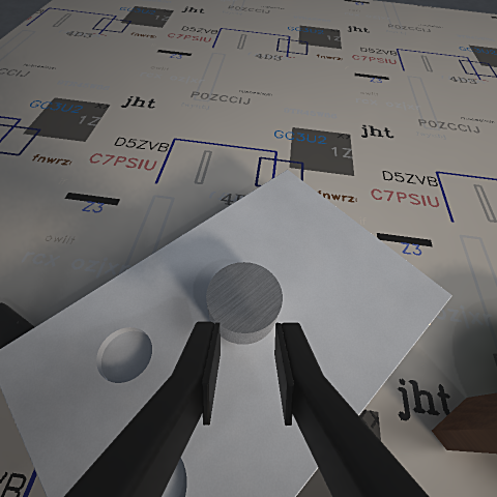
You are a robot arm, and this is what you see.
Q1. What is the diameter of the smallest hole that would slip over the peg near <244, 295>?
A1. approx. 4 cm

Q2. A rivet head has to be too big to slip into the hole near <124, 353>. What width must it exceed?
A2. approx. 3 cm

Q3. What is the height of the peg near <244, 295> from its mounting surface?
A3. approx. 2 cm

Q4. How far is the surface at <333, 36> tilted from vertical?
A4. approx. 90 deg

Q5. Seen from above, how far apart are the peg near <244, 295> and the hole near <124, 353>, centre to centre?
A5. approx. 6 cm

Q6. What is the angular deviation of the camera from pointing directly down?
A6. approx. 33 deg

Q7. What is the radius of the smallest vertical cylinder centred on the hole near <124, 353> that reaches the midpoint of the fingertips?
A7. approx. 6 cm

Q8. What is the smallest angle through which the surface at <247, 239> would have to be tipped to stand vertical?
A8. approx. 90 deg

